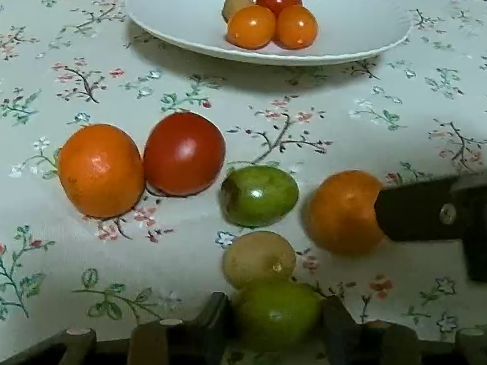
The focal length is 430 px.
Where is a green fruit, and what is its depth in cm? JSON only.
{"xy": [256, 195], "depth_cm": 18.5}
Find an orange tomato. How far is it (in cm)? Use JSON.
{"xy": [250, 28], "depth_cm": 28.3}
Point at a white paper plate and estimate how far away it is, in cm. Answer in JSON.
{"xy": [177, 2], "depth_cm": 30.5}
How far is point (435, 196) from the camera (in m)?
0.115
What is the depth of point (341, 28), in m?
0.315
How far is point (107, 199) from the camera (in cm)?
17.6
